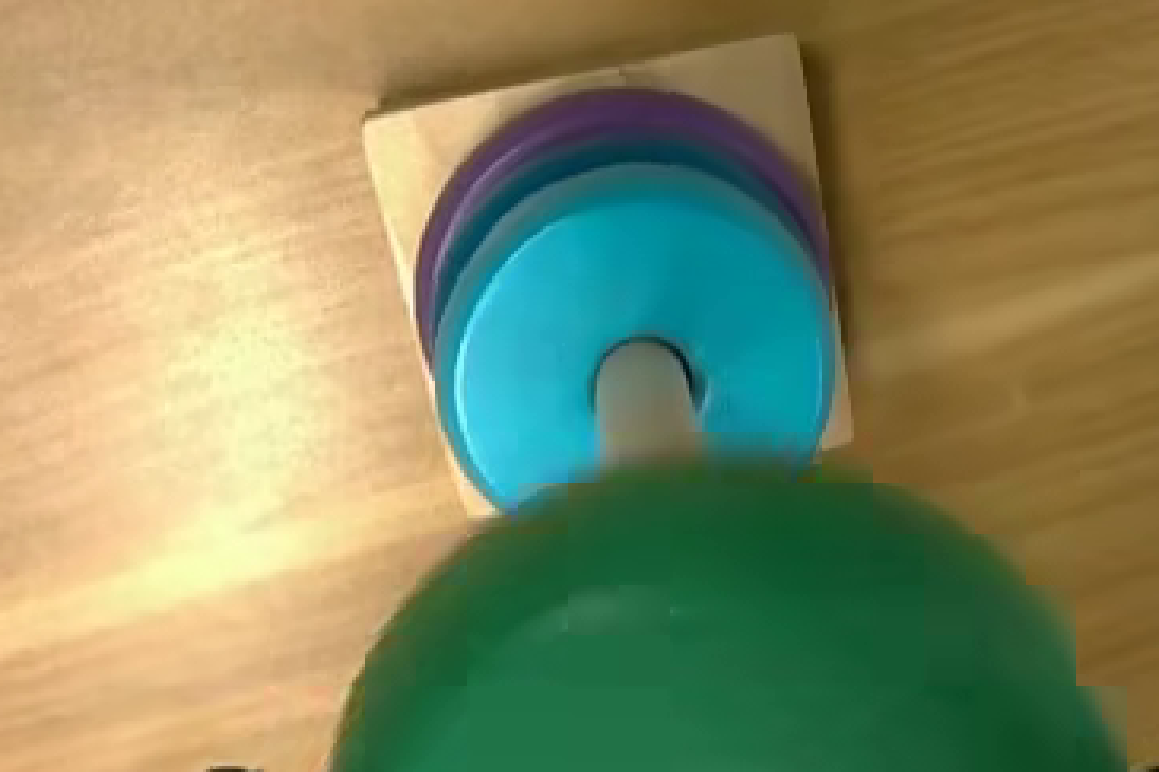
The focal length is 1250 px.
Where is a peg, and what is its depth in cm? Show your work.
Position in the image: (643, 398)
Edges: (595, 407), (689, 391)
Size in pixels = √((689 − 595)² + (407 − 391)²) = 95 px
Physical size ≈ 1.3 cm
Depth = focal length × physical size / size in pixels = 1250 × 1.3 / 95 = 17.1 cm
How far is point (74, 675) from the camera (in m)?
0.28
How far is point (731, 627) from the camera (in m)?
0.08
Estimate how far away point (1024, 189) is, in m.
0.27
